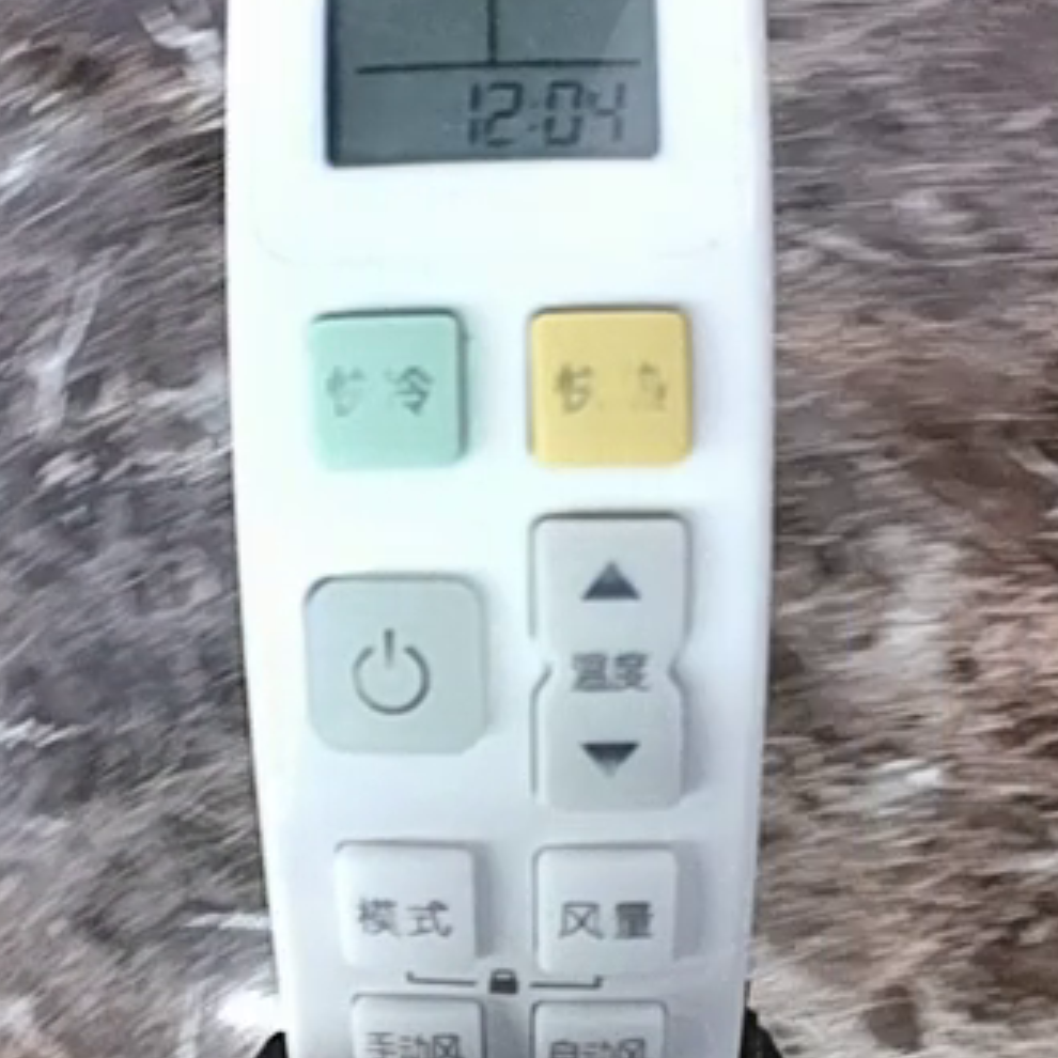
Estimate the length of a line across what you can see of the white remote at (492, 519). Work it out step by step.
Real size ~ 3.2 cm
Endpoints: (238, 519), (767, 519)
Size in pixels = 767 - 238 = 529 px
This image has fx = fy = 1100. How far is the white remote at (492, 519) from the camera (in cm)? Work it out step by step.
Depth = focal length * real size / size in pixels = 1100 * 3.2 / 529 = 6.7 cm
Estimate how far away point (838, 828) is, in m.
0.236
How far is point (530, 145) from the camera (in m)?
0.061
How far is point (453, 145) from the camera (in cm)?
6.2
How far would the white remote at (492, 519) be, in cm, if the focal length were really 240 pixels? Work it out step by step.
Depth = focal length * real size / size in pixels = 240 * 3.2 / 529 = 1.5 cm
